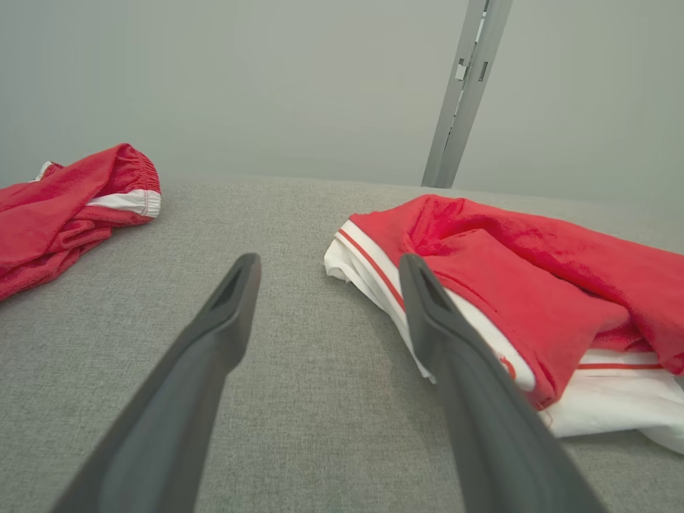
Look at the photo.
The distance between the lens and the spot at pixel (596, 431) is 19.1 cm.
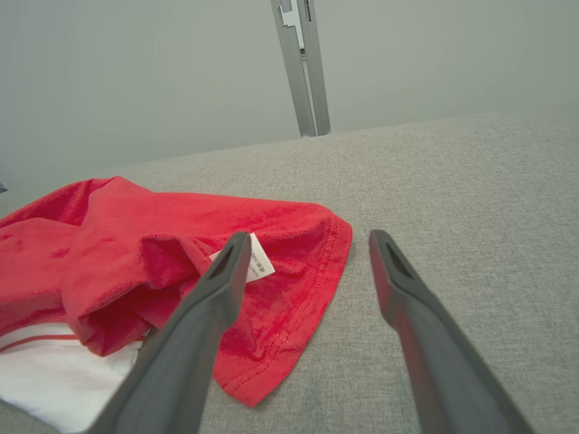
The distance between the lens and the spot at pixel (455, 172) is 26.7 cm.
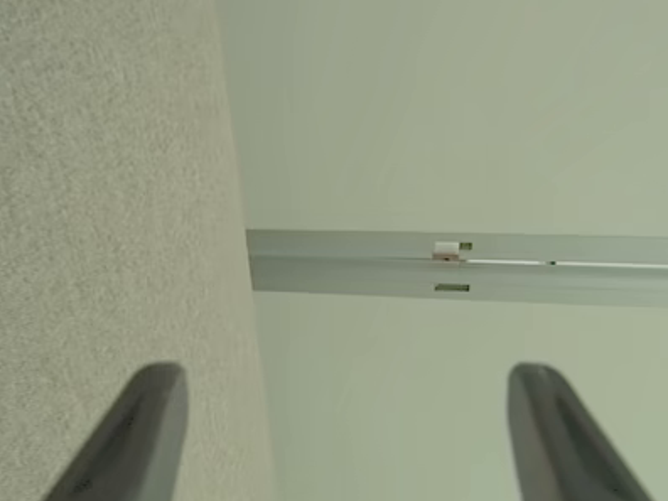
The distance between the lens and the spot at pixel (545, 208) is 76.5 cm.
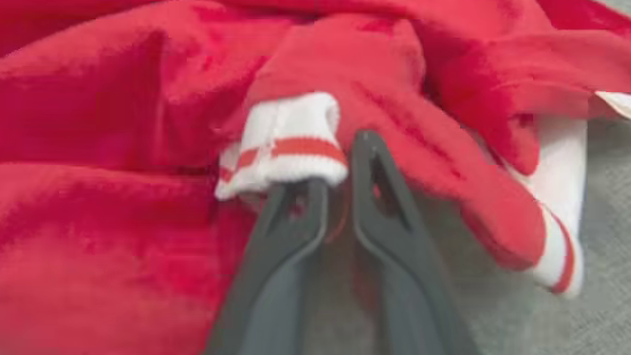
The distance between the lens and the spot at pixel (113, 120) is 14.6 cm.
